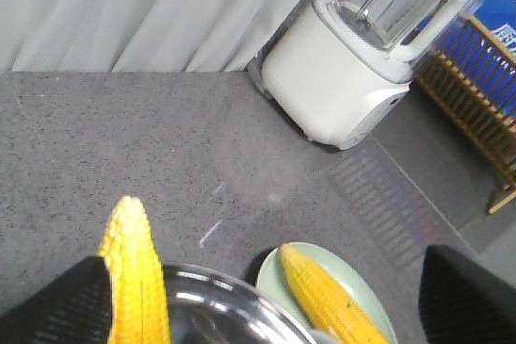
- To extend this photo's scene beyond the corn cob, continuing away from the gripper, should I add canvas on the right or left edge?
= right
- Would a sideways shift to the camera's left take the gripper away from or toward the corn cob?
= away from
